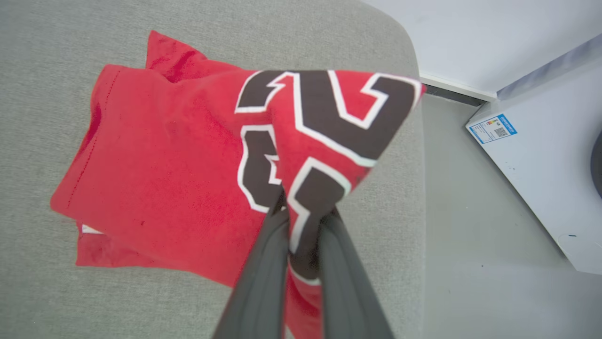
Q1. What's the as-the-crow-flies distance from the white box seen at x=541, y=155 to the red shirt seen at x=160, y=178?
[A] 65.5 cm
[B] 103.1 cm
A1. B

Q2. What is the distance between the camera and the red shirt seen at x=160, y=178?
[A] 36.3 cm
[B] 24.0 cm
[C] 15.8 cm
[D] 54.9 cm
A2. C

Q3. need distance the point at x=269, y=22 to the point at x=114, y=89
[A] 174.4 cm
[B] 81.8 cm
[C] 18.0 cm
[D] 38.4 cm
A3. C

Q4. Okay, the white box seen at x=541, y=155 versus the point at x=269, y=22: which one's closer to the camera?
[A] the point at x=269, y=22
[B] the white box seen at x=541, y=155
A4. A

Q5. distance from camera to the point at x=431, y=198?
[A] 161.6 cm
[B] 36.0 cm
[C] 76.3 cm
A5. C

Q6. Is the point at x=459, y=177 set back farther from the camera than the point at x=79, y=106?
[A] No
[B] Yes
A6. B

